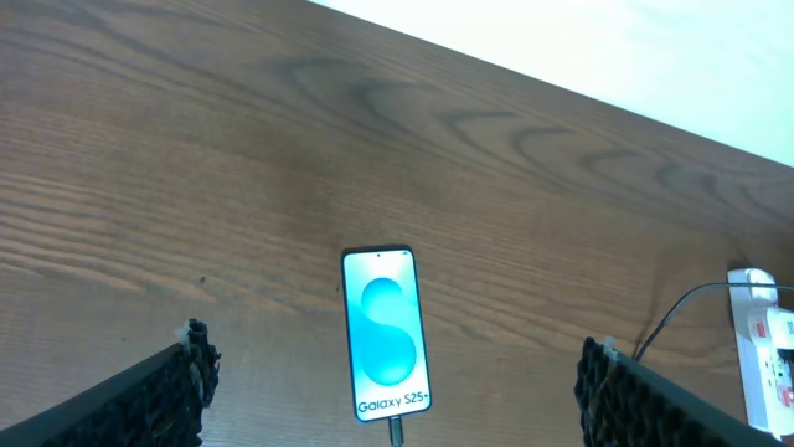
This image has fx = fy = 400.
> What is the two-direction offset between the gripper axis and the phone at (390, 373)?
left: 1.0 centimetres, down: 22.4 centimetres
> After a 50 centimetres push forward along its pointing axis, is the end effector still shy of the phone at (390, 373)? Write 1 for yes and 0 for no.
0
